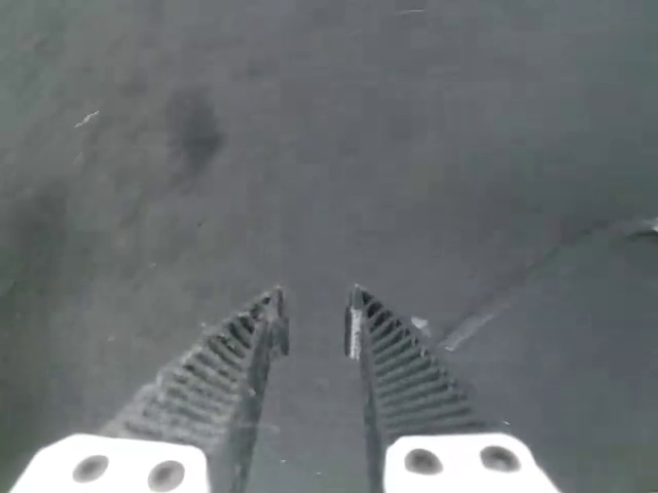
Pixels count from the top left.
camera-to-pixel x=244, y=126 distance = 228 mm
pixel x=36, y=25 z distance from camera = 220 mm
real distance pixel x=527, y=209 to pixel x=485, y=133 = 44 mm
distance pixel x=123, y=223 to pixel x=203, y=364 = 157 mm
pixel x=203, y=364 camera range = 98 mm
